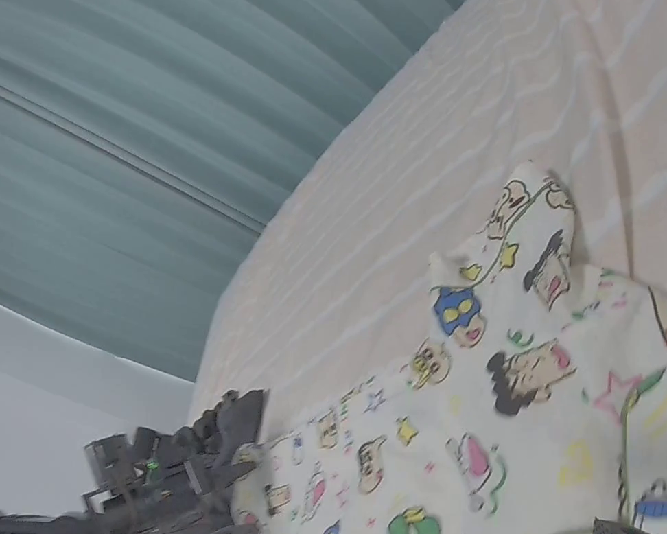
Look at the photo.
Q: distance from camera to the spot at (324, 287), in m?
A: about 0.583 m
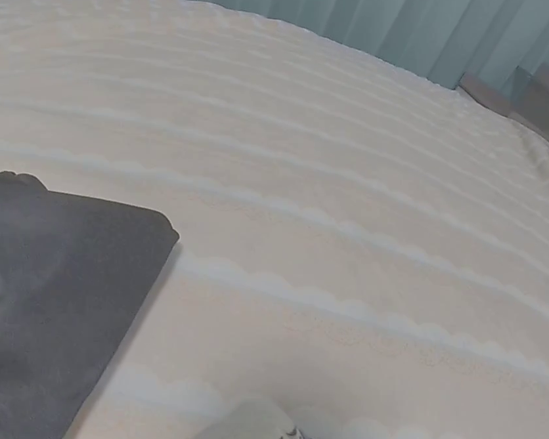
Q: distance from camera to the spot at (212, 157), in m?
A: about 0.290 m
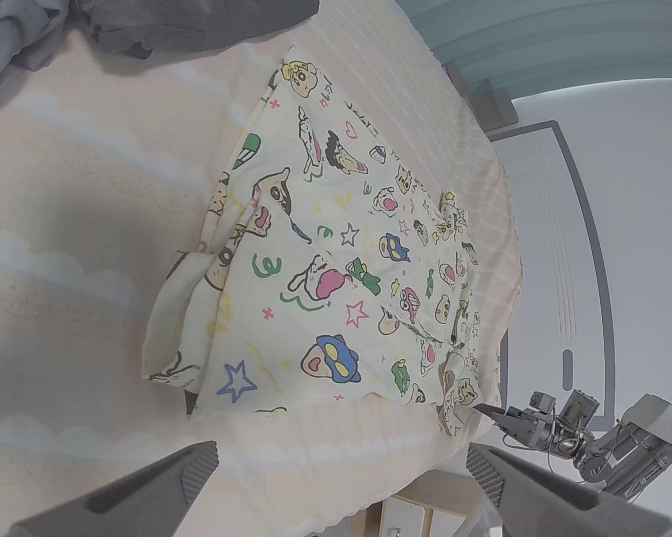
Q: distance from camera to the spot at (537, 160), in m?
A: about 1.158 m
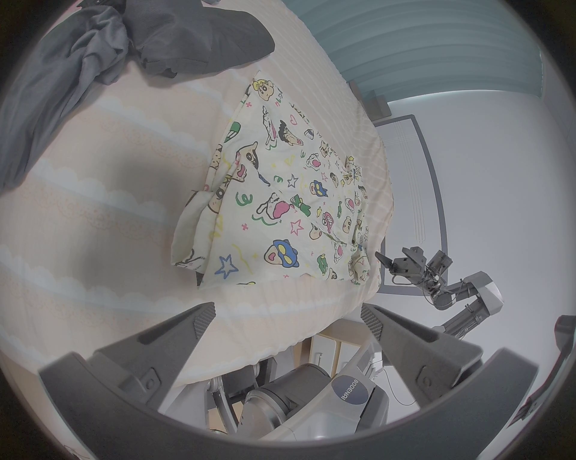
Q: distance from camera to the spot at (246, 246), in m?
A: about 0.165 m
